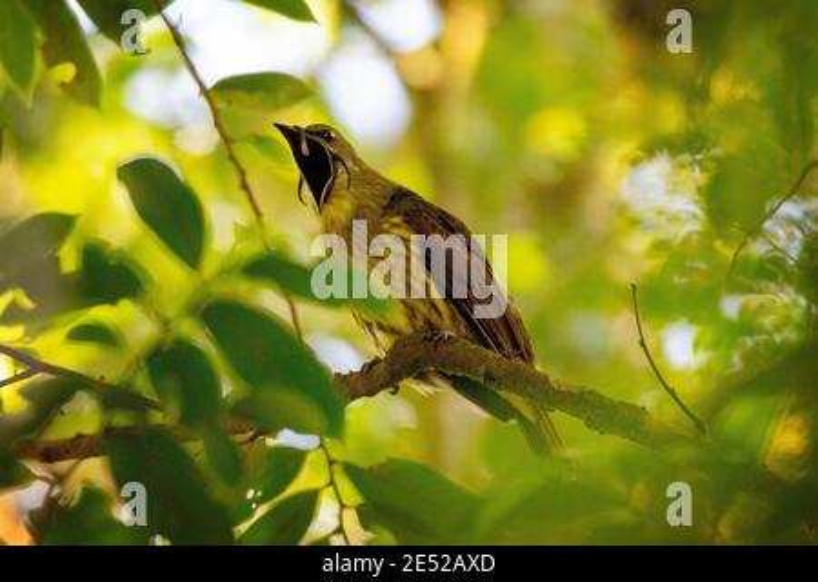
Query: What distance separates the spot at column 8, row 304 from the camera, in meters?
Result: 1.248 m
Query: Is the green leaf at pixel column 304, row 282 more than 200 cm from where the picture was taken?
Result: no
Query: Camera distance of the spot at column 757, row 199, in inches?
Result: 45.9 in
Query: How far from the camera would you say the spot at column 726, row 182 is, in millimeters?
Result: 1169 mm
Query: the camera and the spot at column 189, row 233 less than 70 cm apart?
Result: no
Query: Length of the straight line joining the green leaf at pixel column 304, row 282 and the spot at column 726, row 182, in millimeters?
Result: 245 mm
